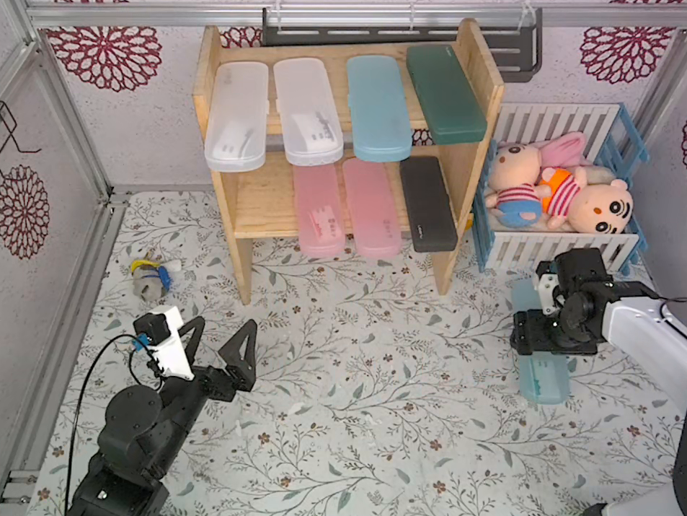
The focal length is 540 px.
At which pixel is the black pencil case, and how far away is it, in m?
(430, 212), 0.896 m
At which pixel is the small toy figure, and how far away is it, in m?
(151, 281), 1.016 m
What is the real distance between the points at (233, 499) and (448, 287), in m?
0.537
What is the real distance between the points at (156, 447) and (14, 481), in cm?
46.8
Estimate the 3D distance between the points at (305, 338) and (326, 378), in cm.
8.9
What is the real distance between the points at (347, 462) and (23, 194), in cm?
74.3
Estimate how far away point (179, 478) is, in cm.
83.8
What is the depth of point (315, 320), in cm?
102.2
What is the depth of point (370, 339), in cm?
99.5
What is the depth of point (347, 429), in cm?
88.6
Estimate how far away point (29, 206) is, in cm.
99.7
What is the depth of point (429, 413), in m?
0.904
